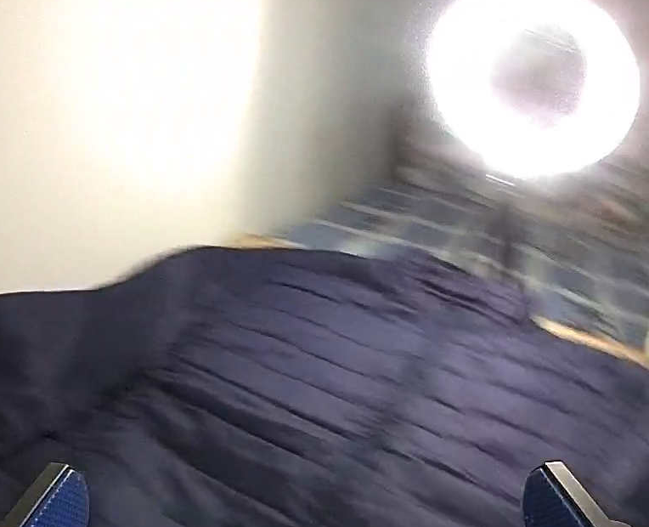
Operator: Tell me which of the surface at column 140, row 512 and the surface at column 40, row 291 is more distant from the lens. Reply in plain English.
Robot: It would be the surface at column 40, row 291.
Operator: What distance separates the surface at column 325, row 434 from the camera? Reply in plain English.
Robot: The surface at column 325, row 434 sits about 0.433 metres away.
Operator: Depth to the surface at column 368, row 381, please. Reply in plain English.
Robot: Depth: 0.519 metres.
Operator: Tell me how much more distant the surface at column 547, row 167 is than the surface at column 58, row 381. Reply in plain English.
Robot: 0.253 metres farther.
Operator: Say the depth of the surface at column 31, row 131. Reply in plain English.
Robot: 0.486 metres.
